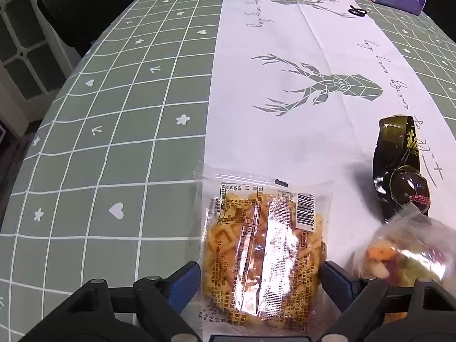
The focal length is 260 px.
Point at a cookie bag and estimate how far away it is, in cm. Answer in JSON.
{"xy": [263, 229], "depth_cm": 15.0}
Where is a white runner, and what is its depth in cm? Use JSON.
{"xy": [286, 35], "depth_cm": 30.3}
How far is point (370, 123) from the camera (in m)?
0.236
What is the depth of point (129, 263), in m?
0.168
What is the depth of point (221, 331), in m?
0.152
